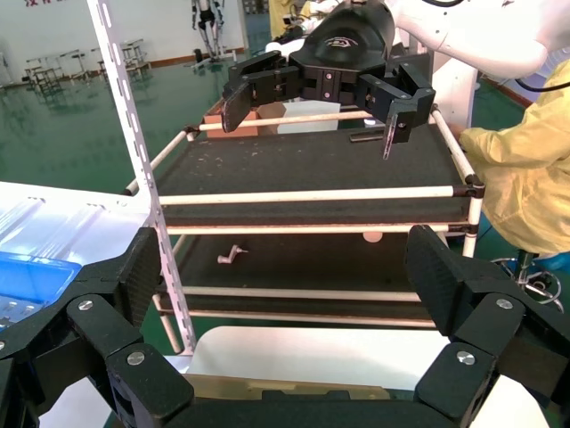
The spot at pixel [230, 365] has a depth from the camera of 74 centimetres.
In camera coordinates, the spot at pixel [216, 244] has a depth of 169 centimetres.
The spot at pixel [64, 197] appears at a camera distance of 68 centimetres.
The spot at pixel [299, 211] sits 119 centimetres from the camera.
